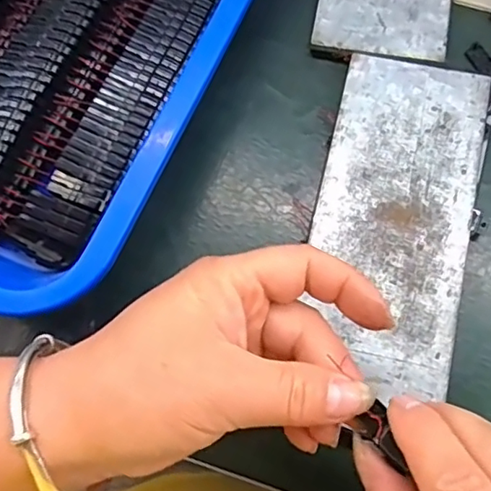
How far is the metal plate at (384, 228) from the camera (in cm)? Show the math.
Endpoints: (434, 65), (382, 401)
Real size ≈ 17.9 cm
Size in pixels = √((434 - 382)² + (401 - 65)²) = 340 px
Focal length ≈ 570 px
Depth = focal length · real size / size in pixels = 570 · 17.9 / 340 = 30.0 cm
